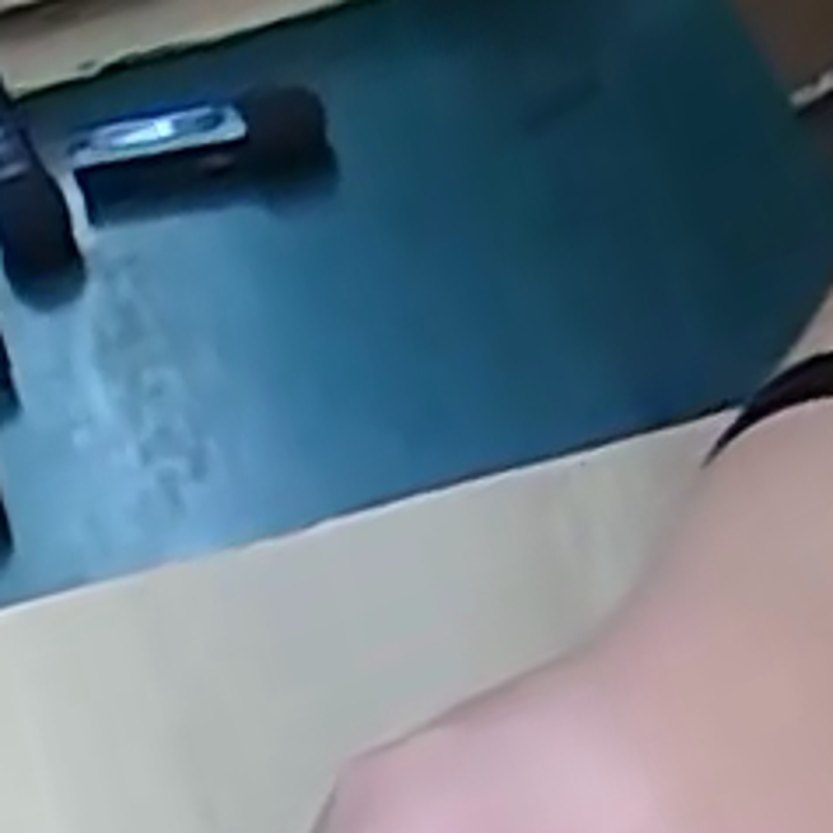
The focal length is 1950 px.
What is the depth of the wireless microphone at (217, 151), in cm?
49.1
